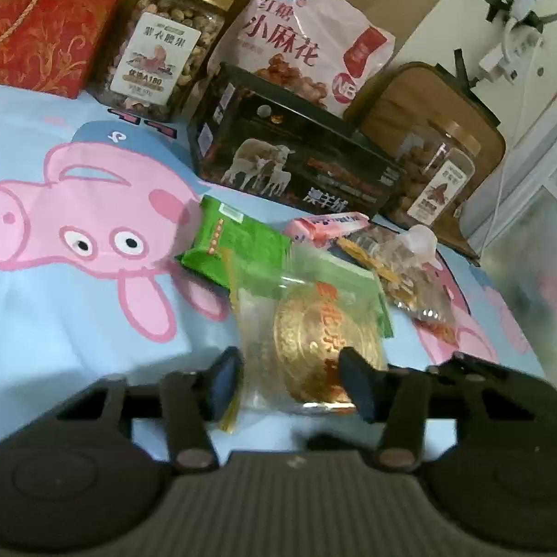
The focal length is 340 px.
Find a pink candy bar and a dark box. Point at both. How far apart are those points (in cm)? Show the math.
Pink candy bar: pixel (318, 228), depth ≈ 26.2 cm
Dark box: pixel (260, 140), depth ≈ 25.5 cm
Difference across the image ≈ 8.5 cm
Depth difference = 26.2 − 25.5 = 0.7 cm
Straight-line distance = √(difference across the image² + depth difference²) = √(8.5² + 0.7²) = 8.5 cm
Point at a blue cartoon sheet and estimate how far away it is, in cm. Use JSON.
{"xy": [53, 206], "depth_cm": 15.4}
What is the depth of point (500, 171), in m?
0.658
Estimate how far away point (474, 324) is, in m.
0.379
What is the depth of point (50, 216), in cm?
14.8
